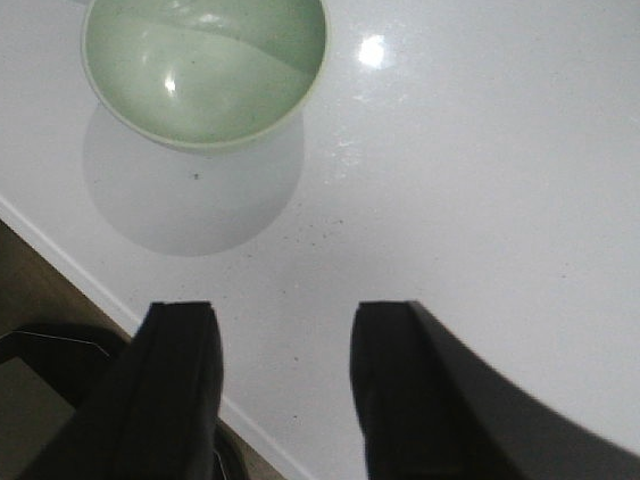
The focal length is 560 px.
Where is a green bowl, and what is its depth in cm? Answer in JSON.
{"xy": [204, 36], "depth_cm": 37.0}
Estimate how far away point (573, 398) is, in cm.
30.2
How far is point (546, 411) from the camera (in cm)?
7.8
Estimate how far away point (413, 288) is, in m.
0.320
